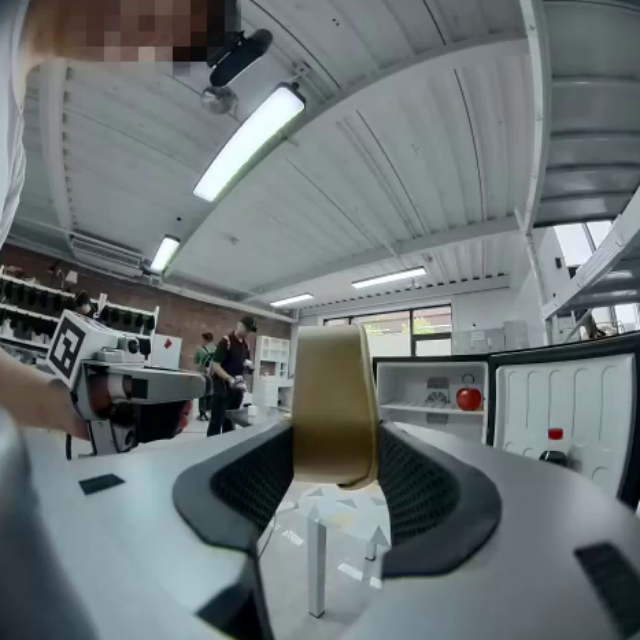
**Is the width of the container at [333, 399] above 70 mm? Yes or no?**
No.

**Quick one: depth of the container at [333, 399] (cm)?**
10.0 cm.

